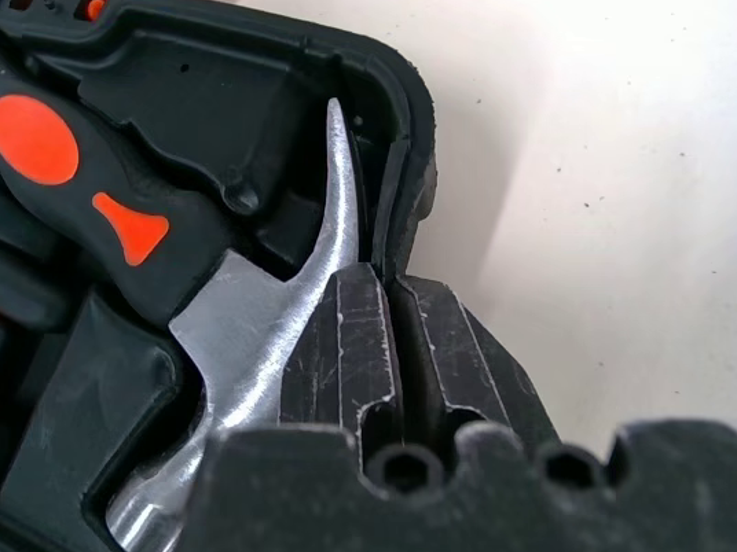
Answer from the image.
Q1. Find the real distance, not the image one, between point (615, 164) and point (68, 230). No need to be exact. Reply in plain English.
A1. 0.13 m or so.

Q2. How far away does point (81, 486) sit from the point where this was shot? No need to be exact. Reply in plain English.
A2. Somewhere near 0.12 m.

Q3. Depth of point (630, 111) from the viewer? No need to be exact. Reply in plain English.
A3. Maybe 0.13 m.

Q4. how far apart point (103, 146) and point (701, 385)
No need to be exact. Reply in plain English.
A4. It comes to 0.14 m.

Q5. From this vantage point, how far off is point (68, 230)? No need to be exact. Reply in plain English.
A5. 0.13 m.

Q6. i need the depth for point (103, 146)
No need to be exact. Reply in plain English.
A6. It's roughly 0.13 m from the lens.

